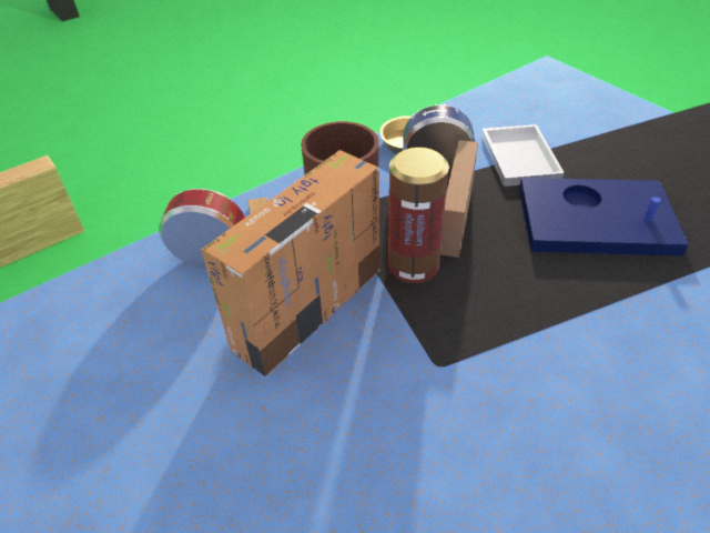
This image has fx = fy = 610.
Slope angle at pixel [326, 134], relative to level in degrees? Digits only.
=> 90
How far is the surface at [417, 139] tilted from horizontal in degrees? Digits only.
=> 89
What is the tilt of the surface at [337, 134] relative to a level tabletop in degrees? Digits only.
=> 89
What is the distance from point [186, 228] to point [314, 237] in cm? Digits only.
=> 16.5
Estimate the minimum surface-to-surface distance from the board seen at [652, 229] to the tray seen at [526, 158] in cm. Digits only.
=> 0.8
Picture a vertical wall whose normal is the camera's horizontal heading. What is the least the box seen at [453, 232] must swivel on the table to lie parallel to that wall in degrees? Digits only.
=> 76
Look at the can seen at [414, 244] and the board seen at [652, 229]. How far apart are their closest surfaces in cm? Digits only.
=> 10.2
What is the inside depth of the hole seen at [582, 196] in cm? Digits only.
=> 1.0
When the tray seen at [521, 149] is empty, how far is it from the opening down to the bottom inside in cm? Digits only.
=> 0.9
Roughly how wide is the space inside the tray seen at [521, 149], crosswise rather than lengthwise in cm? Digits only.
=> 6.5
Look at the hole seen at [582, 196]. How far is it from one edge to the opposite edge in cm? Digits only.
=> 4.2
